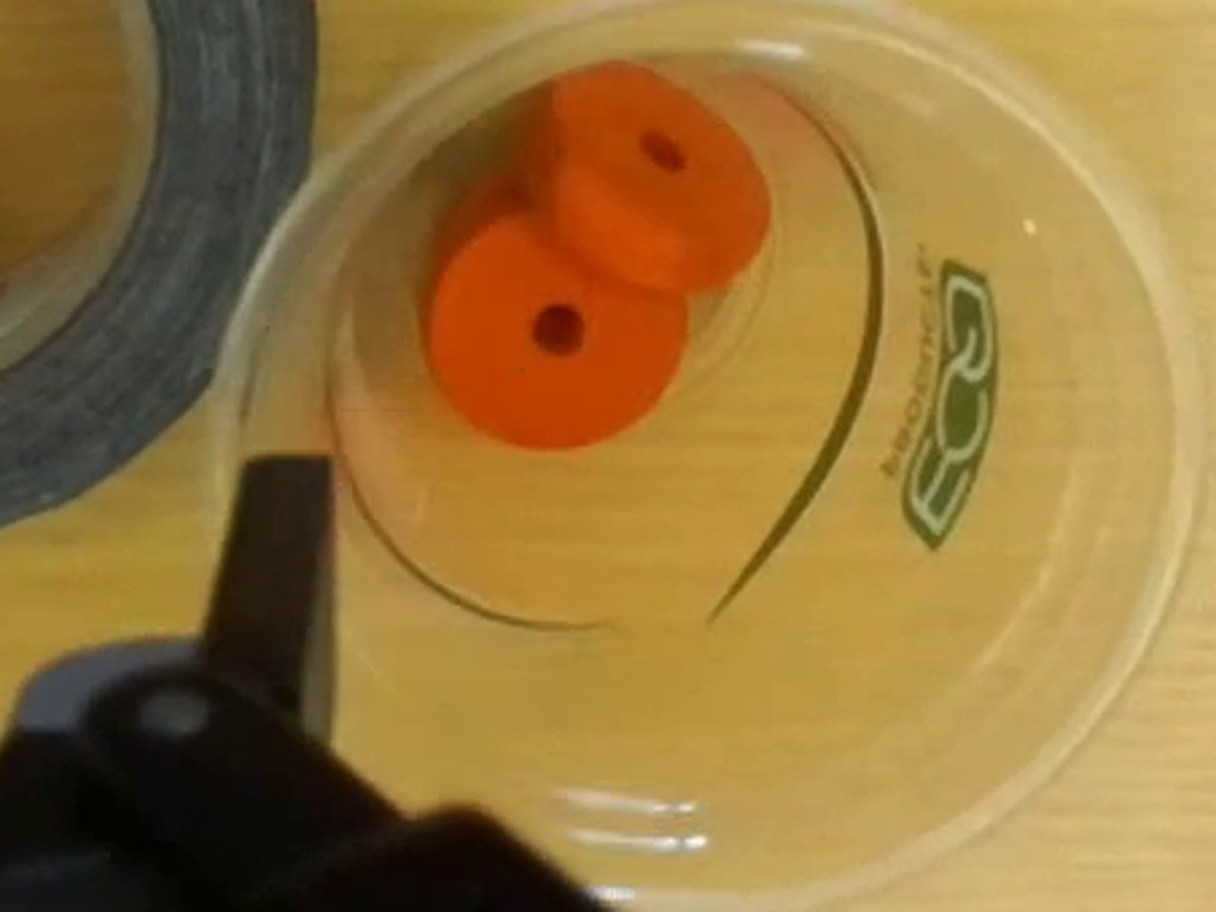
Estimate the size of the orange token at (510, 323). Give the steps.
Actual span ≈ 3.5 cm
Opposite edges: (435, 278), (651, 408)
Span in pixels = sqrt((651 - 435)^2 + (408 - 278)^2) = 252 px
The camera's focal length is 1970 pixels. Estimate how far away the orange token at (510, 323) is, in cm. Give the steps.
Depth = focal length * actual span / span in pixels = 1970 * 3.5 / 252 = 27.4 cm
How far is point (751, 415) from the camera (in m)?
0.30
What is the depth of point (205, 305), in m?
0.24
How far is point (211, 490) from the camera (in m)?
0.30
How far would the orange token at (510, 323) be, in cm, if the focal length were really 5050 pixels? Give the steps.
Depth = focal length * actual span / span in pixels = 5050 * 3.5 / 252 = 70.1 cm
